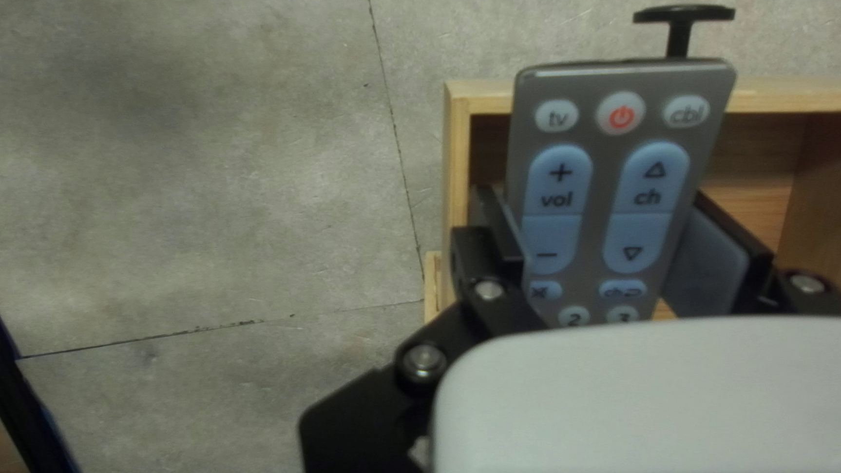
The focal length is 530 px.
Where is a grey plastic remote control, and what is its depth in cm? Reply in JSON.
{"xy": [617, 121], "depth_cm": 12.1}
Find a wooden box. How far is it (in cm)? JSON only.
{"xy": [785, 176], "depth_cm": 22.0}
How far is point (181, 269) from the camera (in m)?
0.362
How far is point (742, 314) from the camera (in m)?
0.122
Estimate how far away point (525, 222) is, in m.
0.139
